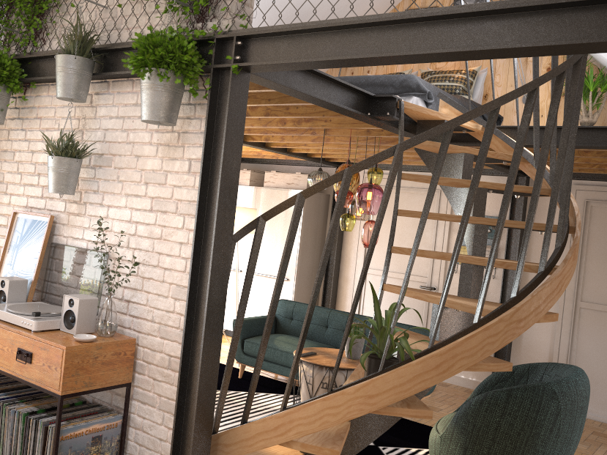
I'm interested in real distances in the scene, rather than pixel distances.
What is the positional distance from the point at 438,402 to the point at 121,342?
407cm

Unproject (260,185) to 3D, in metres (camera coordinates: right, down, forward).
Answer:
(-0.57, -0.56, 8.56)

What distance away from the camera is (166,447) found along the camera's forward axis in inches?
128

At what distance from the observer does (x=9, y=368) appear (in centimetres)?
328

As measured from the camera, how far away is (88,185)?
3719 millimetres

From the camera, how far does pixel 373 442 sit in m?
5.08

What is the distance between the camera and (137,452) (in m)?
3.38

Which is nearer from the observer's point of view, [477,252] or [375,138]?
[477,252]

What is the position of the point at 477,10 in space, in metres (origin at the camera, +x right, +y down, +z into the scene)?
(0.63, -0.78, 2.34)

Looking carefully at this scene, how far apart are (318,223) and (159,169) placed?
4.93 m

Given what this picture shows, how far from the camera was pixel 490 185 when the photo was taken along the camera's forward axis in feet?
13.2

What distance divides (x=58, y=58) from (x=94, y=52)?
230 mm

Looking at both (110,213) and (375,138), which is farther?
(375,138)

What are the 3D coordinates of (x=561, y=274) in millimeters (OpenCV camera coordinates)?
(1278, 232, 3265)

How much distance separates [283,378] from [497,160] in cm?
340

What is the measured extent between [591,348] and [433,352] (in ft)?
14.2

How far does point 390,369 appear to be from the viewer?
9.74ft

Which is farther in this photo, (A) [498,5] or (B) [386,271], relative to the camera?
(B) [386,271]

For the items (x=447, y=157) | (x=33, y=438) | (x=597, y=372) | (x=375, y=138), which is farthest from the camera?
(x=597, y=372)

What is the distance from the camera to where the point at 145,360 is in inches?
133

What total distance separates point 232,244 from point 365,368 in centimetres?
92

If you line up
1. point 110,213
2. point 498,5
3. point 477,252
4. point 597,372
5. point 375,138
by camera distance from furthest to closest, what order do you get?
point 597,372, point 375,138, point 477,252, point 110,213, point 498,5

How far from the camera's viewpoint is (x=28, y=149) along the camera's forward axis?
409cm
